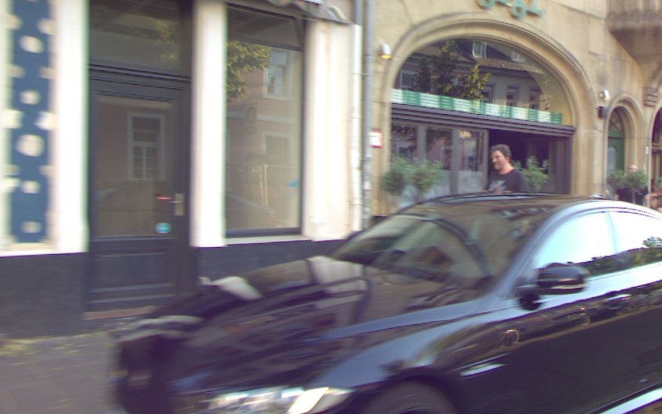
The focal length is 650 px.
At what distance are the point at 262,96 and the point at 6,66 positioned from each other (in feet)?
11.5

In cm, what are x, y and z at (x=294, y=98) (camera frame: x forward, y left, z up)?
(805, 42, 128)

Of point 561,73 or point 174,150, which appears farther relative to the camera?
point 561,73

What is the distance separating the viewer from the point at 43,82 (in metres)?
6.08

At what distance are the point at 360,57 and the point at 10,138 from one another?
372cm

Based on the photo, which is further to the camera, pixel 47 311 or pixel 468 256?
pixel 47 311

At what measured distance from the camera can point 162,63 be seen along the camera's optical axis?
22.9ft

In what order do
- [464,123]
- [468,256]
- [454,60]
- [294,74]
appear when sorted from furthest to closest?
[454,60], [464,123], [294,74], [468,256]

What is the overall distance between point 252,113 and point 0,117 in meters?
3.68

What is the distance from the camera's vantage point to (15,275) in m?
5.98

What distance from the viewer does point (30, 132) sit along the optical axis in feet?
19.9

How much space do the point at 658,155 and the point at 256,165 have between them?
1002cm

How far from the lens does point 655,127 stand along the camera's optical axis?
13.6 m

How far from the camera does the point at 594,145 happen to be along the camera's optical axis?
10.9 m

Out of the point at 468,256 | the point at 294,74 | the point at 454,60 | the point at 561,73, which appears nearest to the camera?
the point at 468,256

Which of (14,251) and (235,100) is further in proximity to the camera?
(235,100)

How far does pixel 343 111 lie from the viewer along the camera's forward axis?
788cm

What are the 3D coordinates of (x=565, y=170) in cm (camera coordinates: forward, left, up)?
(1115, -418, 63)

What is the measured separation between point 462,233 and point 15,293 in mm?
3859

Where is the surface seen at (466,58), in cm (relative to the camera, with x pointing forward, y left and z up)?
(1379, -295, 310)

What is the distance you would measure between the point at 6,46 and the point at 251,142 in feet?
12.0

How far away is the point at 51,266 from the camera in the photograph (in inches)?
241

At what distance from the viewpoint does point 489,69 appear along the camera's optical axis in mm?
15061
